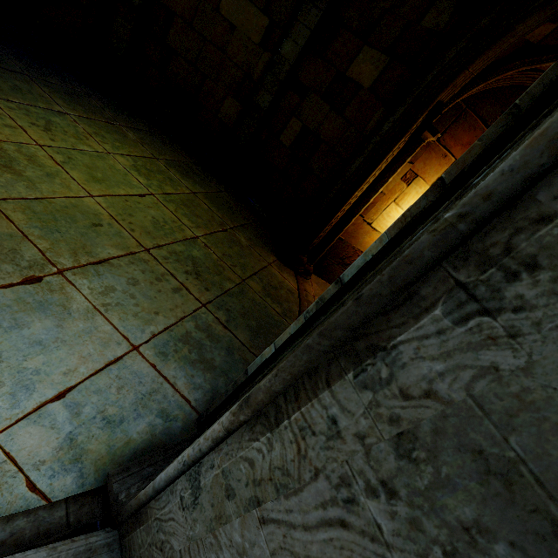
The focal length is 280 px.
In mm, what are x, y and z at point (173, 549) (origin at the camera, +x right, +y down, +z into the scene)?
(-458, 1181, 1217)

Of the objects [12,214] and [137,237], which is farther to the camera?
[137,237]

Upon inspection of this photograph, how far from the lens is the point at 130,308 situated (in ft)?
10.1

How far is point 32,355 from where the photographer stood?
2.23m

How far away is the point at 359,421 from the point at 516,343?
380mm

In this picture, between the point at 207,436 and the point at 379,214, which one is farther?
the point at 379,214

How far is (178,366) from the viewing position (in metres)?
2.92

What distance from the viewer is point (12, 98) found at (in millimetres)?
4434

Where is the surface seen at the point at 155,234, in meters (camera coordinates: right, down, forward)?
(-1.86, -0.68, 4.21)

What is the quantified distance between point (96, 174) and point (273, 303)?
11.4 ft

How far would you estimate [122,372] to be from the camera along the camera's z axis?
255cm

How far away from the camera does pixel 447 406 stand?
0.57 metres

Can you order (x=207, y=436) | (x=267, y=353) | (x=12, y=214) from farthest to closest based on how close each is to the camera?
(x=12, y=214) → (x=267, y=353) → (x=207, y=436)

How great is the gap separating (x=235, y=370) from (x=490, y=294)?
313 centimetres

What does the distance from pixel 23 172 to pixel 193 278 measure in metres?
2.45

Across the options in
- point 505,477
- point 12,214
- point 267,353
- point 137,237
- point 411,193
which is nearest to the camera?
point 505,477

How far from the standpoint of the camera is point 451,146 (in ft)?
17.3

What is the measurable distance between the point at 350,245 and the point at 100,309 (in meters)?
5.14

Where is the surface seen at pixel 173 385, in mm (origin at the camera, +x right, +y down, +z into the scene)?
(-1036, 1053, 2752)

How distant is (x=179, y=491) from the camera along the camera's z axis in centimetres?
123

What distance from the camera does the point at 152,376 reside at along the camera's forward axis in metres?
2.69

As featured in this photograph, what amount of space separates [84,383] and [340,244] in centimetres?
539

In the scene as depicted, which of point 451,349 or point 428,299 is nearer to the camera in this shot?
point 451,349
